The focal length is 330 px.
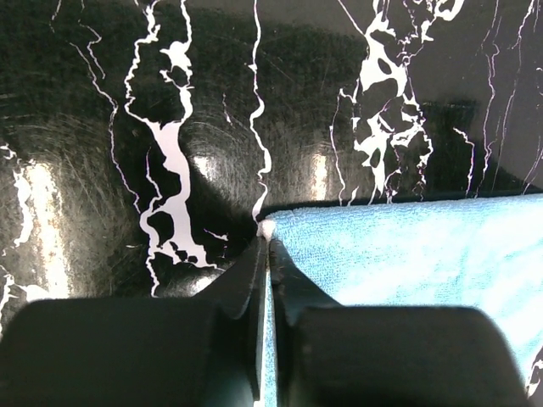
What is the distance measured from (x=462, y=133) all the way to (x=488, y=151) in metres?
0.027

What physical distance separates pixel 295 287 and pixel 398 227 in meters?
0.103

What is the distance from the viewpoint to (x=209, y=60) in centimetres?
12.4

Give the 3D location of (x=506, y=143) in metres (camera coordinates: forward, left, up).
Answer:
(0.201, -0.144, 0.039)

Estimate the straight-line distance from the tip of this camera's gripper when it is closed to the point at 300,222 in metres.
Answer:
0.020

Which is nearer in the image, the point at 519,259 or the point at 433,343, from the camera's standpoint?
the point at 433,343

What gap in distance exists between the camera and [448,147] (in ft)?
0.599

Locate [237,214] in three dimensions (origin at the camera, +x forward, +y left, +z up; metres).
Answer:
(0.145, 0.016, -0.004)

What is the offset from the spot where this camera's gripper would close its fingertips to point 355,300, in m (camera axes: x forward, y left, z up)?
(0.028, -0.047, -0.031)

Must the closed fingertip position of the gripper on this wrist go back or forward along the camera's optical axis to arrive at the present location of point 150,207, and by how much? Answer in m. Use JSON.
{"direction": "back", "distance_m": 0.019}

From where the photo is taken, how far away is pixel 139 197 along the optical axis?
128 mm

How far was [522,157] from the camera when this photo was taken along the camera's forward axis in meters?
0.210

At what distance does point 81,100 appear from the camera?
0.368 feet

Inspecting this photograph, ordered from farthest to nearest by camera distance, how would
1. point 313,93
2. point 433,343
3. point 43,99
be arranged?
point 313,93
point 43,99
point 433,343

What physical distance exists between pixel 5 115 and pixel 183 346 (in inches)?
4.21

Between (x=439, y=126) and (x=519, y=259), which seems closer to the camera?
(x=439, y=126)

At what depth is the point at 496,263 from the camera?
0.710 feet

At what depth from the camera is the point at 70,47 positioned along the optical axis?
107 millimetres

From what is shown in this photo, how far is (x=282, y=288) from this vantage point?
0.087m

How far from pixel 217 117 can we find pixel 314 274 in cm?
7.3

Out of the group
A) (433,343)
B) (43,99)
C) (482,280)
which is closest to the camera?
(433,343)

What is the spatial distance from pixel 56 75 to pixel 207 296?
89mm

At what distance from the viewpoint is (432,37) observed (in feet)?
0.524

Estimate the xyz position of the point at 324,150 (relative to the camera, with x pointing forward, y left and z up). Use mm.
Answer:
(153, -24, 26)

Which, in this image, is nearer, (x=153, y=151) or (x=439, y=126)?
(x=153, y=151)

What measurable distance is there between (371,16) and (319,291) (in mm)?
125

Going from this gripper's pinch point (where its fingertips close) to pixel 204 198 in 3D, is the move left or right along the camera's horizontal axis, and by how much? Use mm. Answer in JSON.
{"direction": "left", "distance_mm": 27}
